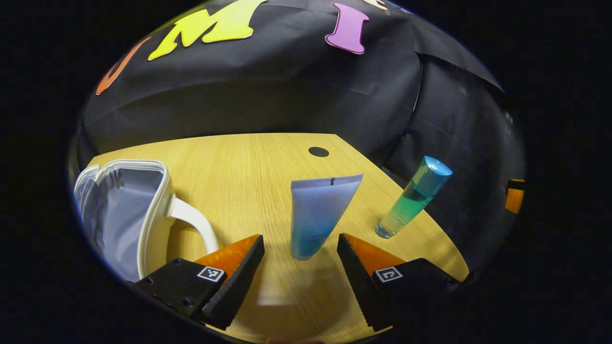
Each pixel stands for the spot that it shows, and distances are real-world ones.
The segment joining pixel x=391, y=138 and pixel x=332, y=265 has a length of 679 mm.
The front-to-back separation from pixel x=196, y=244 back to pixel x=391, y=138 is 485 mm.
The z-distance from the camera to pixel x=297, y=101 is 401 mm.
Pixel x=426, y=170 sits 116 mm from the camera.
Pixel x=226, y=135 and pixel x=426, y=170 are 465 mm apart.
Of the pair pixel x=281, y=129 and pixel x=332, y=265, the one farther out is pixel x=281, y=129.
The range from the camera to pixel x=226, y=135 is 397 mm.
